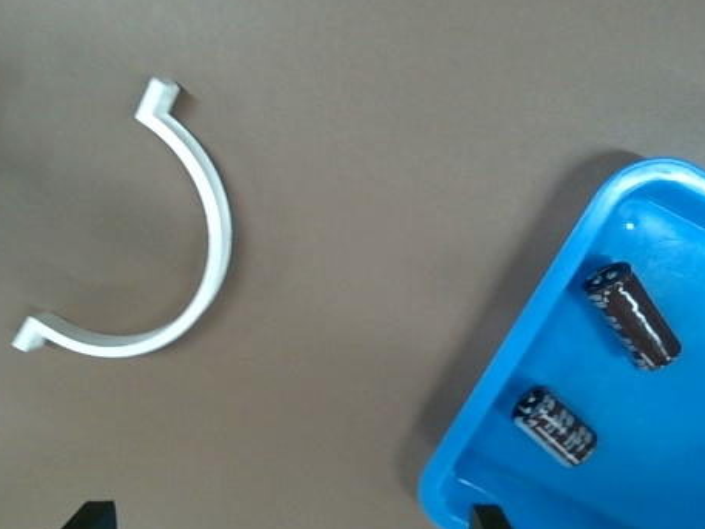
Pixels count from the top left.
The range from the camera to the point at (227, 17) is 35.3 centimetres.
The point at (603, 458) appears at a camera distance of 39.5 centimetres.
Looking through the camera, the point at (361, 216) is about 37.2 centimetres away.
The camera is separated from the point at (290, 67) by 35.6 centimetres.
Depth comparison of the point at (659, 287) and the point at (68, 461): the farther is the point at (68, 461).
The point at (684, 73) appears at a camera distance of 34.5 centimetres.
